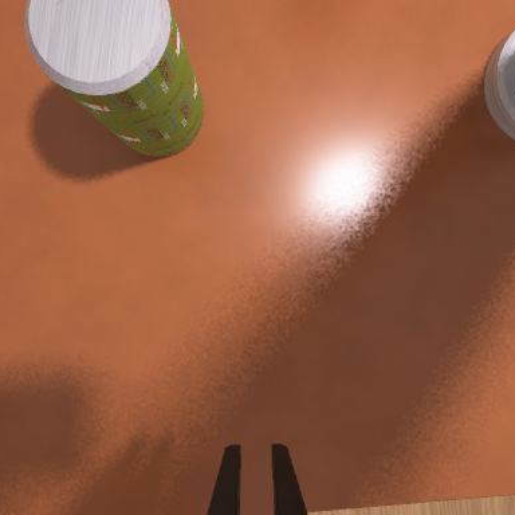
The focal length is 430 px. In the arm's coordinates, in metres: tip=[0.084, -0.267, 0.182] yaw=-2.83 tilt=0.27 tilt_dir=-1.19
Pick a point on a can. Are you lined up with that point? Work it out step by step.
Can: pixel (121, 67)
Going straight down, the gripper lands at: (259, 332)
Gap right in the image ~ -0.058 m
Gap up in the image ~ 0.137 m
Image right, in the arm's axes = (cos(yaw), sin(yaw)) = (cos(-2.83), sin(-2.83)) = (-0.952, -0.307)
Image up, in the arm's axes = (-sin(yaw), cos(yaw)) = (0.307, -0.952)
Move = gap right * image right + gap up * image up = -0.058 * (-0.952, -0.307) + 0.137 * (0.307, -0.952) = (0.097, -0.113) m
Goal = tip + move = (0.084, -0.267) + (0.097, -0.113) = (0.181, -0.380) m
Length of the move = sqrt(0.097**2 + (-0.113)**2) = 0.149 m
Lined up (within 0.02 m)? 0.149 >= 0.02, so no
